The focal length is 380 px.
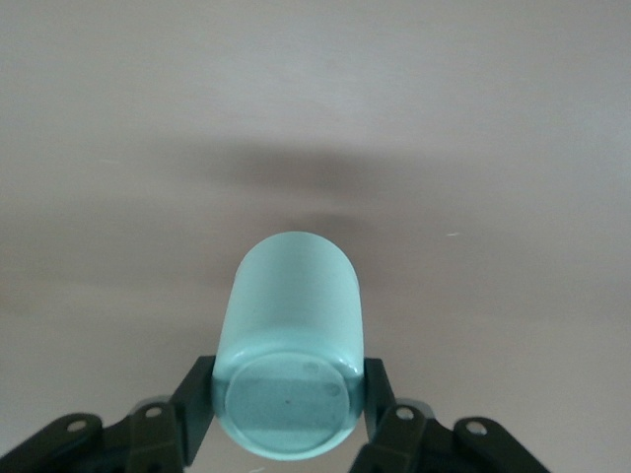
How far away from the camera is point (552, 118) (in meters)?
0.312

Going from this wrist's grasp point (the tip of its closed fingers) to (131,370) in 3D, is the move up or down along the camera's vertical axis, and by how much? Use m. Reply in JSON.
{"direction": "down", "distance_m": 0.070}

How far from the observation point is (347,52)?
295 mm

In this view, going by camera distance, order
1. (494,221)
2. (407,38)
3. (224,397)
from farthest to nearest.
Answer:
(494,221)
(407,38)
(224,397)

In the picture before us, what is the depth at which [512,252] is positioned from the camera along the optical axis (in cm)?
34.5

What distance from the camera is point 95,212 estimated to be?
327 millimetres

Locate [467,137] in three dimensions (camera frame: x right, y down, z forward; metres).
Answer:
(0.124, -0.083, 0.315)

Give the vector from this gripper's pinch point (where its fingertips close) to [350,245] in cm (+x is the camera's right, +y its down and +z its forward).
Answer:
(4.0, -5.3, 17.6)

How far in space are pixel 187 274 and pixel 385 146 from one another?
20.7 cm

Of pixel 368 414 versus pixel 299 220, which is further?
pixel 299 220

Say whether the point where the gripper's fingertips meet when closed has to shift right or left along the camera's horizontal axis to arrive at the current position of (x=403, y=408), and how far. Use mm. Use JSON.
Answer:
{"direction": "right", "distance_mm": 37}

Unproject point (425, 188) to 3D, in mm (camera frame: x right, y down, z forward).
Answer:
(92, -42, 327)

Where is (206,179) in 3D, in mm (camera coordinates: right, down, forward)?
(-94, -49, 321)

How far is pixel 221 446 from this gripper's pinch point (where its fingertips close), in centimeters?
30.2

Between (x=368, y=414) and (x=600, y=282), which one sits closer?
(x=368, y=414)

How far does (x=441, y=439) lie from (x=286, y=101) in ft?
0.869

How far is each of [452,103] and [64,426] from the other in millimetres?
314

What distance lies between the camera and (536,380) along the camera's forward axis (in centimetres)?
38.6

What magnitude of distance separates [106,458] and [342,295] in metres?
0.100

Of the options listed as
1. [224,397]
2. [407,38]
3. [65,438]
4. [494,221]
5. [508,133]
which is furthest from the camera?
[494,221]

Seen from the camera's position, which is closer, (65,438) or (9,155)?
(65,438)

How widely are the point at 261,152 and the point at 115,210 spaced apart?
0.448 ft

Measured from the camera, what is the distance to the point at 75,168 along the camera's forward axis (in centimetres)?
31.6

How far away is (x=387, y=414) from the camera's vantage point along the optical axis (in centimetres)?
11.3

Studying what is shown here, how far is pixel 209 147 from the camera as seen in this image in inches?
12.34

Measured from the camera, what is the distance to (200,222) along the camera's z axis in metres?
0.331

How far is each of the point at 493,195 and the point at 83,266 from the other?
0.369 metres
